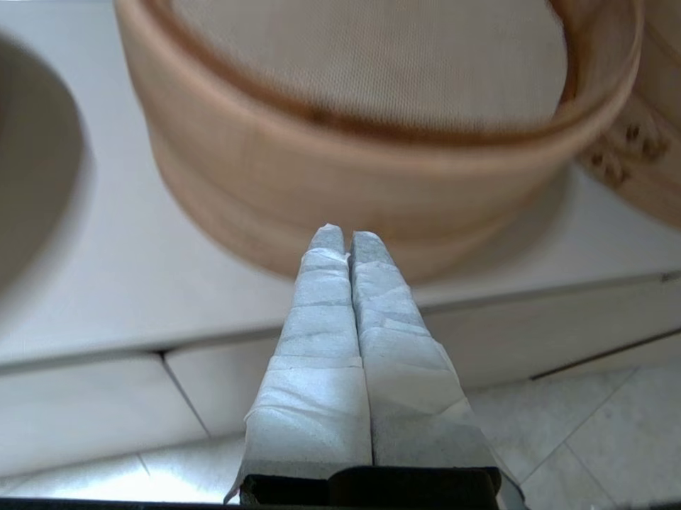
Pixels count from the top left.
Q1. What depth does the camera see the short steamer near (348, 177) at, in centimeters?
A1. The depth is 20 centimeters.

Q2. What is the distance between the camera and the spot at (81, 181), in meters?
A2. It's about 0.27 meters away.

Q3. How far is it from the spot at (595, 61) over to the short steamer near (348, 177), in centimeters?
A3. Around 17 centimeters.

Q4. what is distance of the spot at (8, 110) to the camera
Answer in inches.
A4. Looks like 11 inches.

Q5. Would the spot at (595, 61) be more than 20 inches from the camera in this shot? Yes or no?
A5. No.

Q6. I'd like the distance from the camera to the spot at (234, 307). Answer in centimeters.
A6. Roughly 27 centimeters.

